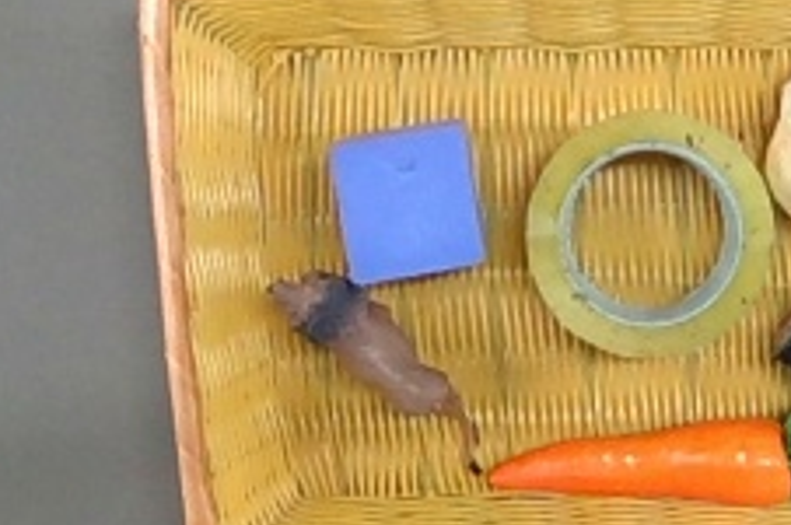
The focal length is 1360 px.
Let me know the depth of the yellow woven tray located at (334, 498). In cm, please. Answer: 65.9 cm
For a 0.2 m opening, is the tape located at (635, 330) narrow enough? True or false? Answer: true
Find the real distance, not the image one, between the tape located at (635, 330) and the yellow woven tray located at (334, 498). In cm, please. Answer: 16.8 cm
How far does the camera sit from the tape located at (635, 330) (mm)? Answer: 640 mm
